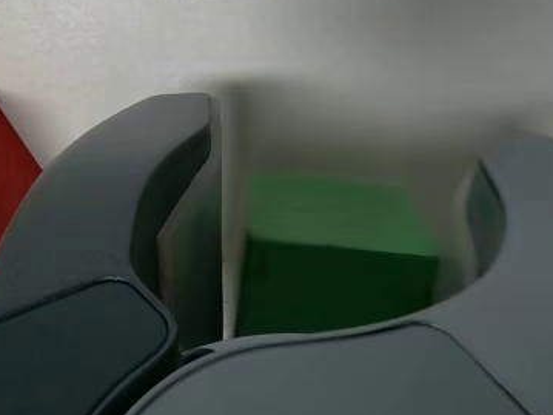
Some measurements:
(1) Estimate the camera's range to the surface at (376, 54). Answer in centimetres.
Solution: The depth is 16.3 centimetres.
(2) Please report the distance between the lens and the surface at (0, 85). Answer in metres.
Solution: The depth is 0.166 metres.
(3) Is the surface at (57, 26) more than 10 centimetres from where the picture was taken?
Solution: yes
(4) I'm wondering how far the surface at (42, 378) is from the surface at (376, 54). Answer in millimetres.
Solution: ~126 millimetres
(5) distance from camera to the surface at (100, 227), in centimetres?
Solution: Looks like 8.2 centimetres.
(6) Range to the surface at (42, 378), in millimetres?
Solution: The surface at (42, 378) sits about 65 millimetres away.
